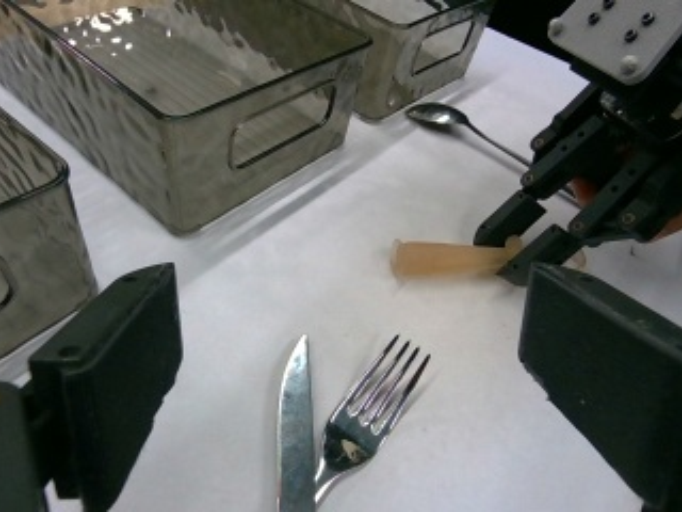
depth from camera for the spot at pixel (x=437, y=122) 37.1 centimeters
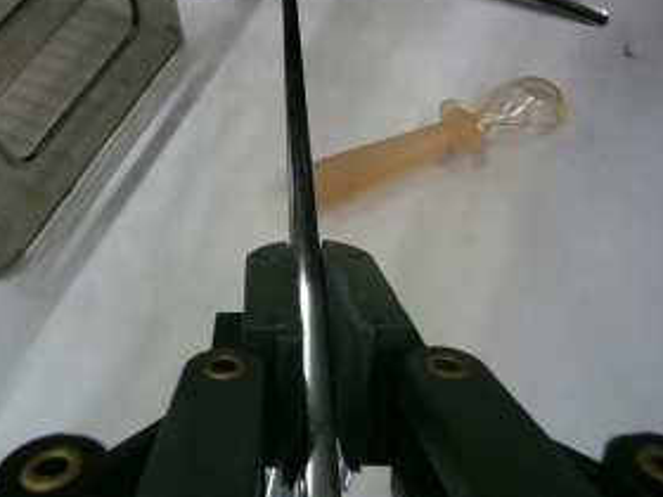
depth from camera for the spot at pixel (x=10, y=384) 16.6 centimeters
